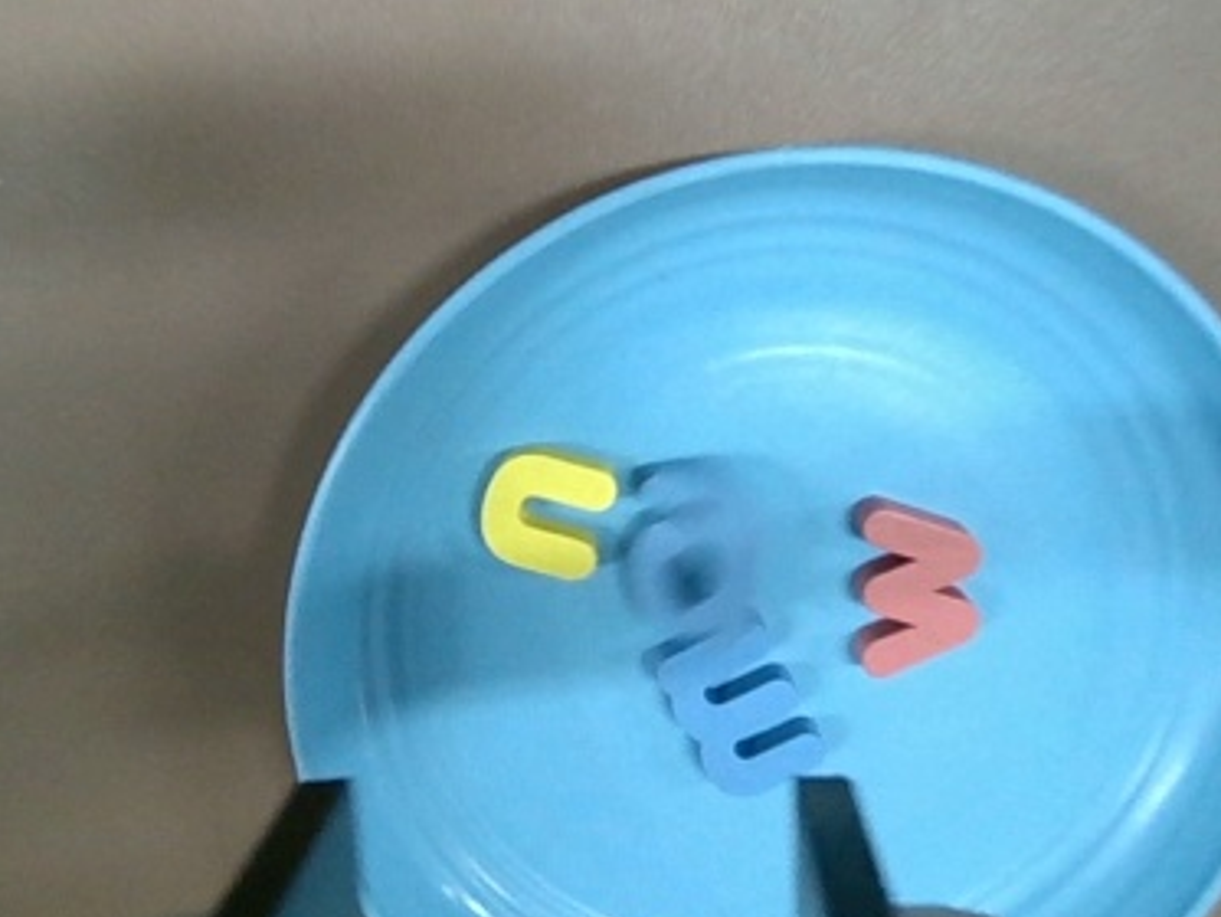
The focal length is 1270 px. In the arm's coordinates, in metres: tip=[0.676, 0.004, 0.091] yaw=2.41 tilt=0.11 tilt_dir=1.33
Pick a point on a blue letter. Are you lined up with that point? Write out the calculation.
Blue letter: pixel (747, 709)
Where the gripper would land: (576, 583)
Offset right in the image ~ 0.034 m
Offset up in the image ~ -0.029 m
Image right, in the arm's axes = (cos(yaw), sin(yaw)) = (cos(2.41), sin(2.41)) = (-0.744, 0.668)
Image up, in the arm's axes = (-sin(yaw), cos(yaw)) = (-0.668, -0.744)
Move = offset right * image right + offset up * image up = 0.034 * (-0.744, 0.668) + (-0.029) * (-0.668, -0.744) = (-0.006, 0.044) m
Target = tip + move = (0.676, 0.004) + (-0.006, 0.044) = (0.670, 0.048) m
Distance to move = sqrt((-0.006)**2 + 0.044**2) = 0.044 m
Lined up (within 0.02 m)? 0.044 >= 0.02, so no
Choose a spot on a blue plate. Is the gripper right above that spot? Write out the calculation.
Blue plate: pixel (1078, 430)
Where the gripper would land: (576, 583)
Offset right in the image ~ 0.099 m
Offset up in the image ~ 0.027 m
Image right, in the arm's axes = (cos(yaw), sin(yaw)) = (cos(2.41), sin(2.41)) = (-0.744, 0.668)
Image up, in the arm's axes = (-sin(yaw), cos(yaw)) = (-0.668, -0.744)
Move = offset right * image right + offset up * image up = 0.099 * (-0.744, 0.668) + 0.027 * (-0.668, -0.744) = (-0.092, 0.046) m
Target = tip + move = (0.676, 0.004) + (-0.092, 0.046) = (0.584, 0.050) m
Distance to move = sqrt((-0.092)**2 + 0.046**2) = 0.103 m
Lined up (within 0.02 m)? 0.103 >= 0.02, so no
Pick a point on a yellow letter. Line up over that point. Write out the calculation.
Yellow letter: pixel (545, 512)
Where the gripper would land: (576, 583)
Offset right in the image ~ -0.006 m
Offset up in the image ~ 0.014 m
Image right, in the arm's axes = (cos(yaw), sin(yaw)) = (cos(2.41), sin(2.41)) = (-0.744, 0.668)
Image up, in the arm's axes = (-sin(yaw), cos(yaw)) = (-0.668, -0.744)
Move = offset right * image right + offset up * image up = -0.006 * (-0.744, 0.668) + 0.014 * (-0.668, -0.744) = (-0.005, -0.014) m
Target = tip + move = (0.676, 0.004) + (-0.005, -0.014) = (0.671, -0.010) m
Distance to move = sqrt((-0.005)**2 + (-0.014)**2) = 0.015 m
Lined up to begin with (within 0.02 m)? 0.015 < 0.02, so yes
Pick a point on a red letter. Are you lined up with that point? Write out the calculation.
Red letter: pixel (921, 587)
Where the gripper would land: (576, 583)
Offset right in the image ~ 0.068 m
Offset up in the image ~ -0.004 m
Image right, in the arm's axes = (cos(yaw), sin(yaw)) = (cos(2.41), sin(2.41)) = (-0.744, 0.668)
Image up, in the arm's axes = (-sin(yaw), cos(yaw)) = (-0.668, -0.744)
Move = offset right * image right + offset up * image up = 0.068 * (-0.744, 0.668) + (-0.004) * (-0.668, -0.744) = (-0.048, 0.048) m
Target = tip + move = (0.676, 0.004) + (-0.048, 0.048) = (0.628, 0.052) m
Distance to move = sqrt((-0.048)**2 + 0.048**2) = 0.068 m
Lined up (within 0.02 m)? 0.068 >= 0.02, so no
